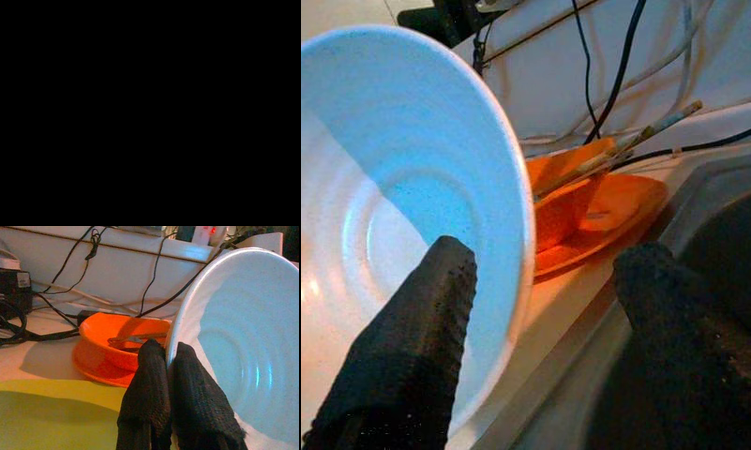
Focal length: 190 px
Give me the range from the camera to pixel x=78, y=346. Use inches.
13.2 in.
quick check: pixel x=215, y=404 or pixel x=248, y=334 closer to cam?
Pretty sure it's pixel x=215, y=404.
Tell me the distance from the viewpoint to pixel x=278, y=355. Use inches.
Pixel x=278, y=355 sits about 6.3 in away.
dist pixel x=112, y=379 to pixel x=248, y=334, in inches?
Best guess: 7.7 in.
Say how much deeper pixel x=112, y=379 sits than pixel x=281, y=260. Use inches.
Roughly 6.3 in farther from the camera.
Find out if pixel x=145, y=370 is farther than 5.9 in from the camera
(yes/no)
No.
